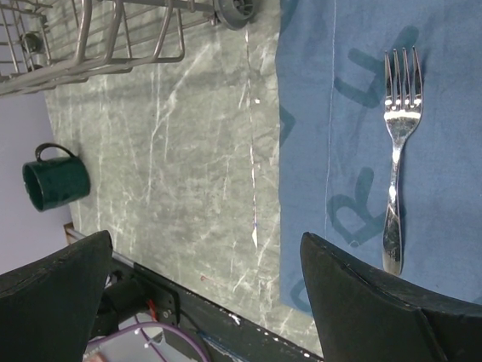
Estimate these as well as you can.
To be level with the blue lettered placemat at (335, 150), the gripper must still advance twelve centimetres.
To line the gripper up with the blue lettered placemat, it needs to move ten centimetres to the right.
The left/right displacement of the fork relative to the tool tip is thirteen centimetres to the right.
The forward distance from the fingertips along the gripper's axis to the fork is eleven centimetres.
